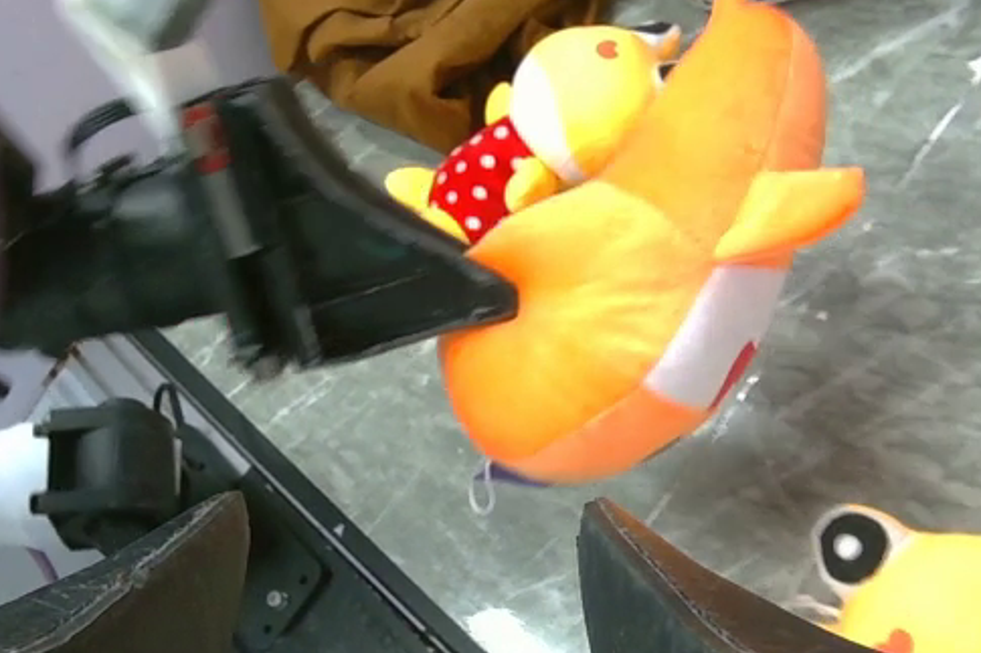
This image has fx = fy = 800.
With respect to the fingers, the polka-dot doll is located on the right.
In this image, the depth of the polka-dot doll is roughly 438 mm.
